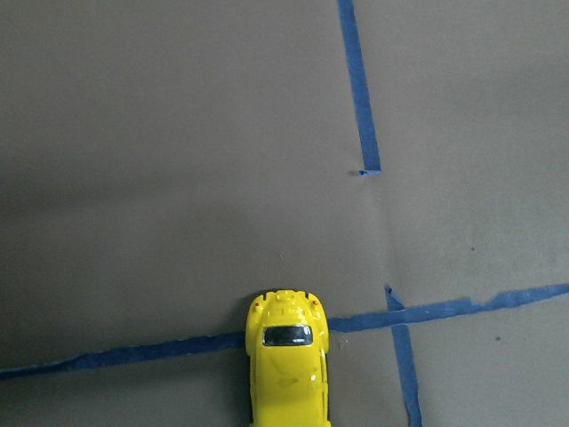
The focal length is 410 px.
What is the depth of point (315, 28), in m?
0.265
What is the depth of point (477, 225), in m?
0.254
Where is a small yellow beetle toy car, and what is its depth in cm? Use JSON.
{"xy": [287, 340], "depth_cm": 21.5}
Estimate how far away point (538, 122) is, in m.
0.259
